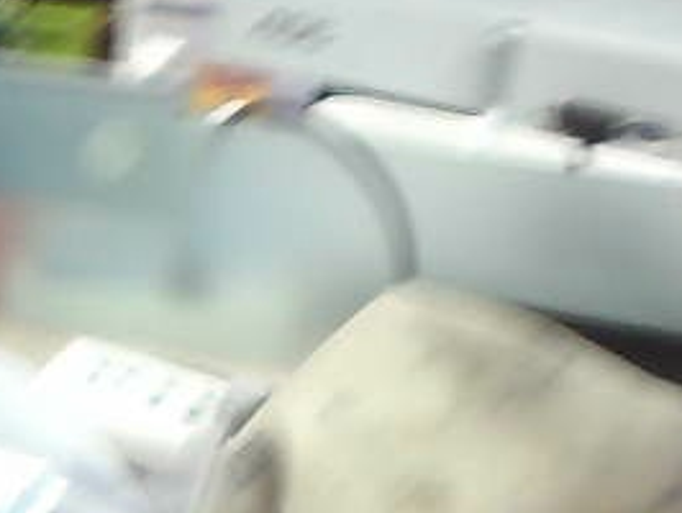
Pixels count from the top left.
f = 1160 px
- Camera-wise, the spot at pixel (580, 142) or the spot at pixel (270, 109), which is closer? Reply in plain English.
- Looks like the spot at pixel (270, 109).
- Camera-wise, the spot at pixel (655, 209) or the spot at pixel (19, 378), which is closer? Reply in plain English.
- Looks like the spot at pixel (19, 378).
- Estimate the real-world distance between the spot at pixel (655, 209) and the spot at pixel (3, 160). In cm, please. Reply in plain English.
- Straight line: 40.2 cm.
